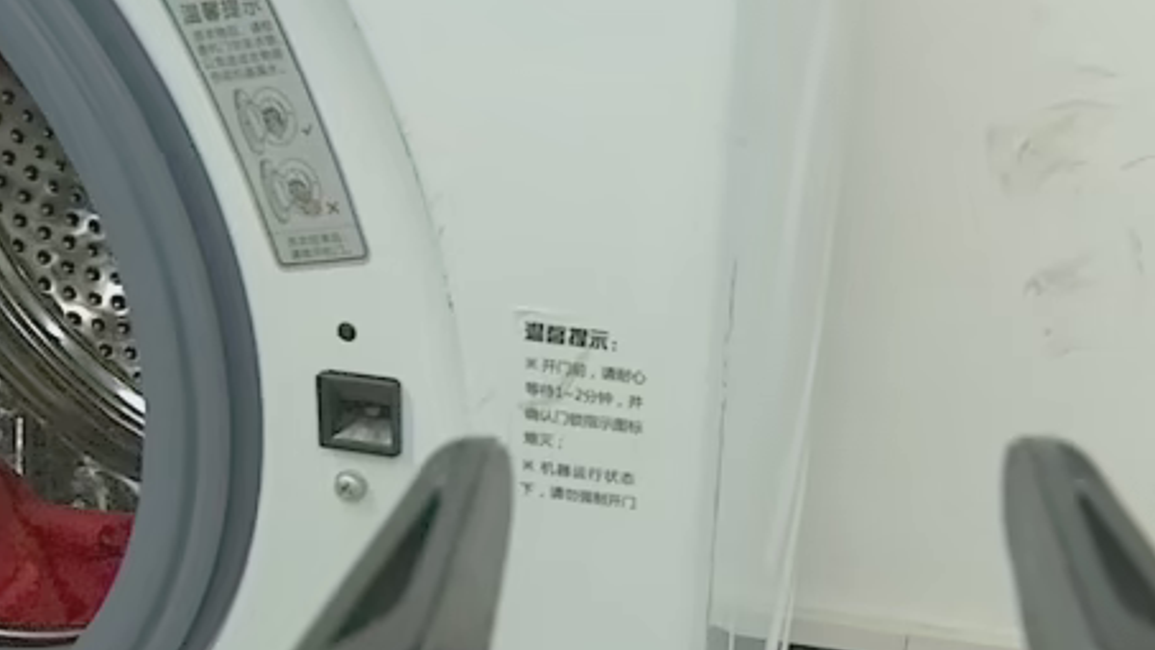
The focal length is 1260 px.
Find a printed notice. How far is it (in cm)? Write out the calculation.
Position in the image: (582, 452)
Edges: (581, 505), (584, 324)
Size in the image = sqrt((584 - 581)**2 + (505 - 324)**2) = 181 px
True size ~ 4.7 cm
Depth = focal length * true size / size in the image = 1260 * 4.7 / 181 = 32.7 cm
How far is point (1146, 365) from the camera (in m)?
0.91
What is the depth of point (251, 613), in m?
0.37
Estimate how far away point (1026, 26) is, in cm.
84.4
